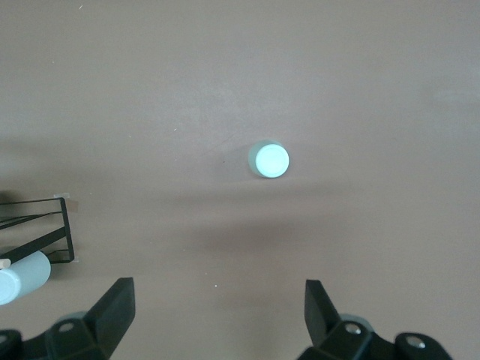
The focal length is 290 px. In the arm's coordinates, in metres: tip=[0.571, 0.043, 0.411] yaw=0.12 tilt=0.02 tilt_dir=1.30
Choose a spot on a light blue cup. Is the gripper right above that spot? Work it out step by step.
Light blue cup: at (27, 274)
Spot straight below the gripper: (232, 191)
Error right in the picture ~ -0.324 m
Error up in the picture ~ -0.110 m
Picture right, in the arm's axes = (cos(yaw), sin(yaw)) = (cos(0.12), sin(0.12)) = (0.993, 0.120)
Picture up, in the arm's axes = (-sin(yaw), cos(yaw)) = (-0.120, 0.993)
Move = error right * picture right + error up * picture up = -0.324 * (0.993, 0.120) + (-0.110) * (-0.120, 0.993) = (-0.309, -0.148) m
New position = tip + move = (0.571, 0.043) + (-0.309, -0.148) = (0.262, -0.105) m
Distance to move = sqrt((-0.309)**2 + (-0.148)**2) = 0.343 m
Lined up (within 0.02 m)? 0.343 >= 0.02, so no
